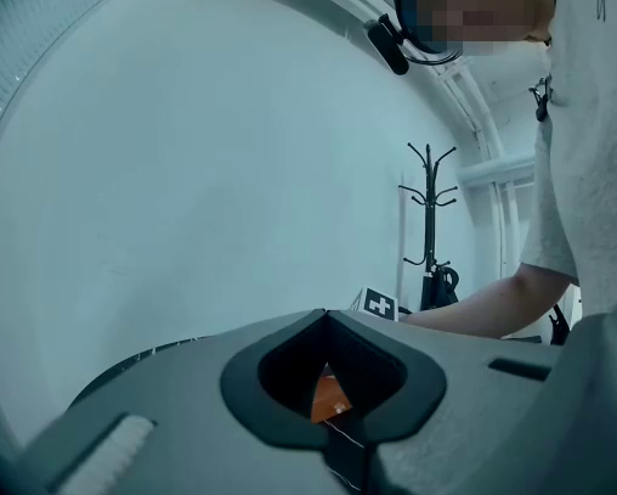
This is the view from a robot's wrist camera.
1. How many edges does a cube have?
Twelve edges
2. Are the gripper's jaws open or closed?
The gripper's jaws look closed, with their tips meeting around a gap in the middle.
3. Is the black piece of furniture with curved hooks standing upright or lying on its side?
It is standing upright.
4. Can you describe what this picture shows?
A wide-angle view over a grey and black gripper shows a pale-walled room with a black coat stand, a black-and-white marker, and a person in a light short-sleeved top at the right.
5. Find the depth of the coat stand at (428, 219). Report lengths in inches. Return JSON.
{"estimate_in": 33.3}
